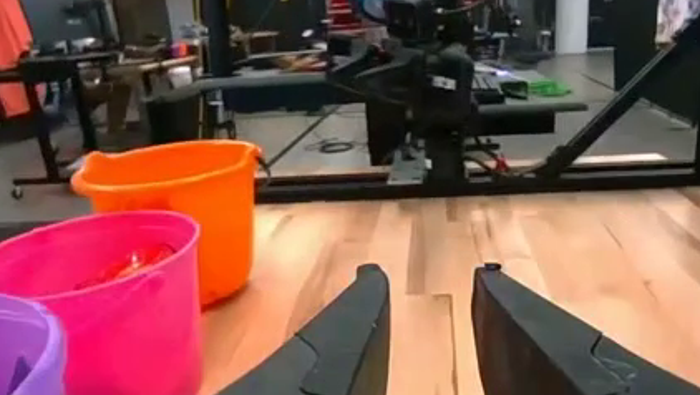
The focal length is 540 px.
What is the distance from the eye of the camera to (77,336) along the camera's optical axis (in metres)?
0.31

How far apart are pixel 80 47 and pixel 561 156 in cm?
398.5

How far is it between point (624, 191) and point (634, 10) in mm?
5193

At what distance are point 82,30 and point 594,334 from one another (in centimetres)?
445.3

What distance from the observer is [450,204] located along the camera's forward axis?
72.0cm

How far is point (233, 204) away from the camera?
48.0 centimetres

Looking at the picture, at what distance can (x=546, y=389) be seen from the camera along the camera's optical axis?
2.67 inches

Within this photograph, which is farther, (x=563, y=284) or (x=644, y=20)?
(x=644, y=20)

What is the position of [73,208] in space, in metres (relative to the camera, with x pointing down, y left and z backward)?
(0.070, 1.809, -3.631)

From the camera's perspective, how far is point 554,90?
1.11 meters

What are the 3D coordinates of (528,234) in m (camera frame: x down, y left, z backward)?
(0.042, -0.203, -0.600)

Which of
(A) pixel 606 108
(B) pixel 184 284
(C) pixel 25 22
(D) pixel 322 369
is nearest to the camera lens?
(D) pixel 322 369

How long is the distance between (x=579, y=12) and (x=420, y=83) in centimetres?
521.5

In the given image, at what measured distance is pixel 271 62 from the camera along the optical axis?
1.28 metres

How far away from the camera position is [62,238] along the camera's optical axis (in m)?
0.42

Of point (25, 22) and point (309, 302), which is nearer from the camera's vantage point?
point (309, 302)

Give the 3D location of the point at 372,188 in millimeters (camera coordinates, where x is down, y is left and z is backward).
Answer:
(-13, -33, -768)

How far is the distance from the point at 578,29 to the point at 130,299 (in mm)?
5573

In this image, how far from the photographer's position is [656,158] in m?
0.79

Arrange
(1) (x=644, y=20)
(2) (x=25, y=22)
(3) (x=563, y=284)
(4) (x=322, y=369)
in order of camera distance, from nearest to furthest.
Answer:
(4) (x=322, y=369), (3) (x=563, y=284), (2) (x=25, y=22), (1) (x=644, y=20)

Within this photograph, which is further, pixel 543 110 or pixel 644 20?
pixel 644 20

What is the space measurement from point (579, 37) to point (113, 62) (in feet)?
13.79

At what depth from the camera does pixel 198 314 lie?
38.2cm
